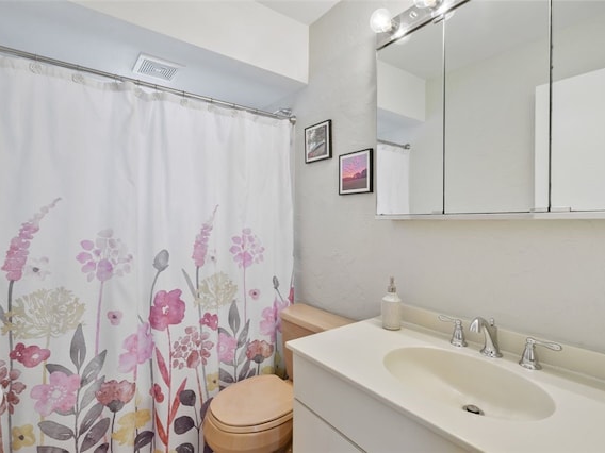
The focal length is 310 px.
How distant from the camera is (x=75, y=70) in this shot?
1.23 meters

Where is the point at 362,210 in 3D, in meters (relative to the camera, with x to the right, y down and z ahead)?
(0.29, -0.08, 1.56)

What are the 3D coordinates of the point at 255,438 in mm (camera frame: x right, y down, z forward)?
(-188, 832, 1215)

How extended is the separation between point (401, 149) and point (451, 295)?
25.1 inches

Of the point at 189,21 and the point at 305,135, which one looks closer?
the point at 189,21

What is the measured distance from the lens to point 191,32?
4.66 feet

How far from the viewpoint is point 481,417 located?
2.42 feet

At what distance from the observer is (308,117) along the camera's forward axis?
185 cm

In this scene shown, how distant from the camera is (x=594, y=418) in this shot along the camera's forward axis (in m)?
0.76

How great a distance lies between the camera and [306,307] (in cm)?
182

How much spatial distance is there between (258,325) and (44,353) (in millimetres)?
951

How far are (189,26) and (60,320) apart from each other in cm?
138

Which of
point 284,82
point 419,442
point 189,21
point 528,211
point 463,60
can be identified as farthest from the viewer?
point 284,82

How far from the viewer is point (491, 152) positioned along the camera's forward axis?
111cm

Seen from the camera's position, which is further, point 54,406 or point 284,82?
point 284,82

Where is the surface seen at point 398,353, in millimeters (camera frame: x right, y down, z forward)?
(332, 441, 1098)

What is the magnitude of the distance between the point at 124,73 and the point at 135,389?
1.64 meters

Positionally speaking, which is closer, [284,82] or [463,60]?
[463,60]

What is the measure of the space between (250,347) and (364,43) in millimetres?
1681

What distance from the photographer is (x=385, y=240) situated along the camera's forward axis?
146 centimetres

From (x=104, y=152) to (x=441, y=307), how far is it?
1.52m

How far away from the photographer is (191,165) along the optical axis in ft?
4.94

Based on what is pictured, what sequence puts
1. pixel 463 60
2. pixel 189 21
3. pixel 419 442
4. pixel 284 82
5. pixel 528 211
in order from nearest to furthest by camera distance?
pixel 419 442 → pixel 528 211 → pixel 463 60 → pixel 189 21 → pixel 284 82
